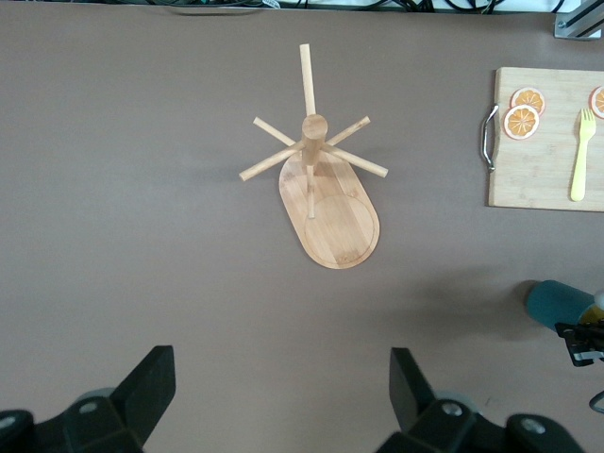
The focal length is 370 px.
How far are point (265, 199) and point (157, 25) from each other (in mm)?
351

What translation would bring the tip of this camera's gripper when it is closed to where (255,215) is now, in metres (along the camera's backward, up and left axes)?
(-0.469, 0.088, 0.075)

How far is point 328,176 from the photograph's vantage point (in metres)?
0.624

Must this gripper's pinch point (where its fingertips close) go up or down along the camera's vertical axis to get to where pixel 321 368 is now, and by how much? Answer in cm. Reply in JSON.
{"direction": "down", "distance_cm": 18.1}

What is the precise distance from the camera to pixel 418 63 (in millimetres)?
631

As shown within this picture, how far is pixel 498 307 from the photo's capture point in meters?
0.647

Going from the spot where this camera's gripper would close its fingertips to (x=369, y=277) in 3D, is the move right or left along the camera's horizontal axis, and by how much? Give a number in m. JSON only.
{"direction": "right", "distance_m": 0.123}

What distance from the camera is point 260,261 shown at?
0.636 m

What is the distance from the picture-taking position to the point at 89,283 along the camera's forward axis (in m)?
0.631

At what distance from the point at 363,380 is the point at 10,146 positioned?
73.4 cm

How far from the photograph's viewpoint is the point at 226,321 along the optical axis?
63.8 cm

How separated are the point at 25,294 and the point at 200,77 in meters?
0.483

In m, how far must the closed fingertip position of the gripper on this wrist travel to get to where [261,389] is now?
0.530

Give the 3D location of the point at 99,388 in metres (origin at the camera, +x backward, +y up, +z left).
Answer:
(-0.637, -0.277, 0.361)

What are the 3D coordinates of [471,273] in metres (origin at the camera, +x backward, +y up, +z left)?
(-0.645, -0.075, -0.294)

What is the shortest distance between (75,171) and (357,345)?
1.890ft

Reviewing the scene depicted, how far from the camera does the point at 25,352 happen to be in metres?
0.633

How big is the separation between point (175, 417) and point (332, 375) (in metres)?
0.289

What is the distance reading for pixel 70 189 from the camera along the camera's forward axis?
2.053 ft

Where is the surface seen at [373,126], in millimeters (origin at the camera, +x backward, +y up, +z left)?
(-634, 180, -118)

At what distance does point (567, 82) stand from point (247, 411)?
796 millimetres

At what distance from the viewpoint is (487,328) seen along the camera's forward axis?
0.648 m
